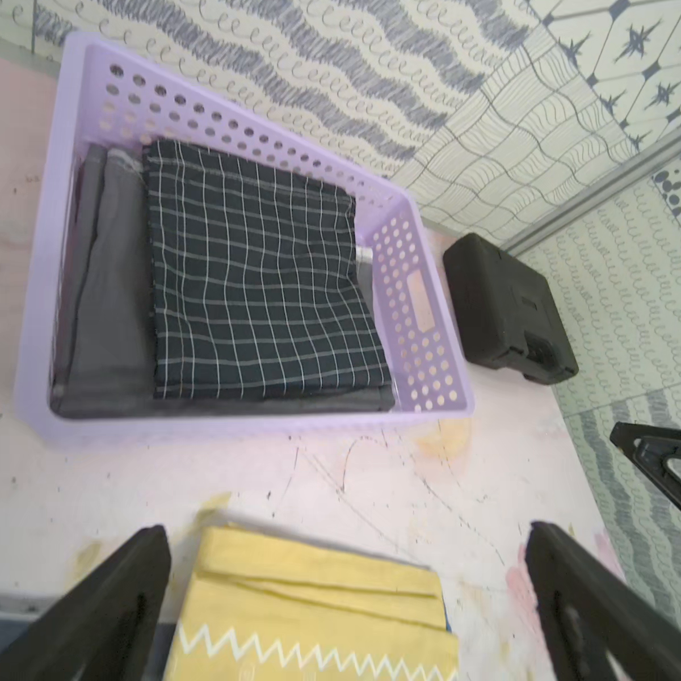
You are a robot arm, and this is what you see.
Q: Side offset from my fingertips to the yellow cloth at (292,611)?
A) right 3.7 cm
B) left 3.7 cm
A: B
Q: In the wrist camera image, what side-to-side and up-down translation aligns the tool tip with the basket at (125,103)?
A) right 16.9 cm, then down 10.2 cm
B) right 16.9 cm, then up 10.2 cm
C) left 16.9 cm, then down 10.2 cm
D) left 16.9 cm, then up 10.2 cm
A: D
Q: Tell me how far into the scene the yellow cloth sits, measured from the camera.
A) 49.3 cm
B) 25.1 cm
C) 35.2 cm
D) 69.2 cm
A: B
Q: The yellow cloth: how far above or below the gripper axis, as the wrist camera sees it?
A) down 17.8 cm
B) up 17.8 cm
A: A
Q: How far forward, along the gripper's axis, is the basket from the tips of the jaws?
A) 27.0 cm
B) 55.7 cm
A: A
